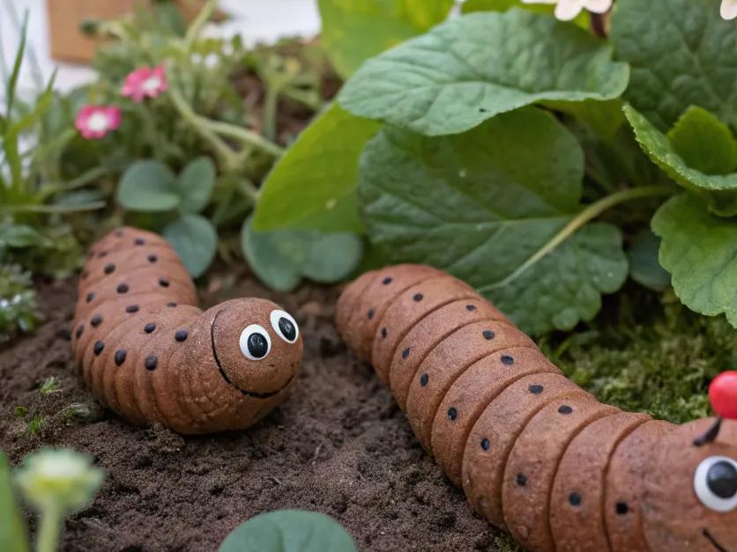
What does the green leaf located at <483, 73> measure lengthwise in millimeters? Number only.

93

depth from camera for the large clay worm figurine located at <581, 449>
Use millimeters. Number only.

546

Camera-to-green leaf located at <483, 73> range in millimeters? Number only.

637

